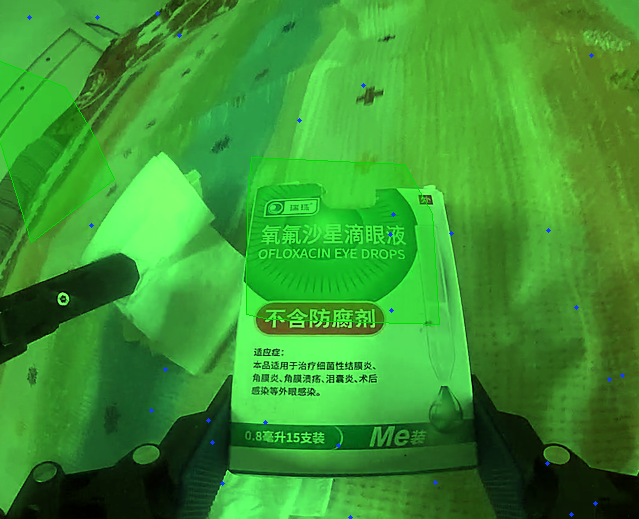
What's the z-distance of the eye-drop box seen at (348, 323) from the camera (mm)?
108mm
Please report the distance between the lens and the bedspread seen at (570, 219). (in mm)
144mm
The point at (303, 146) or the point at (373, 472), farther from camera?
the point at (303, 146)
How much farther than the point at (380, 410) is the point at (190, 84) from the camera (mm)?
375mm
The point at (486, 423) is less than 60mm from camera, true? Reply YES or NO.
NO
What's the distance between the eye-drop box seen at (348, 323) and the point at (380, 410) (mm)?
27mm
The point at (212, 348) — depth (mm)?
183mm
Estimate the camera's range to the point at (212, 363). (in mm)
187mm
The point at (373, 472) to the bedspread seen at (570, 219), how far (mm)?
138mm
